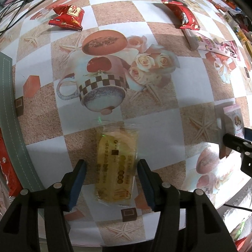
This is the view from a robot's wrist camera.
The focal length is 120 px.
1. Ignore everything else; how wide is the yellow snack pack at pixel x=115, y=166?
3.1 cm
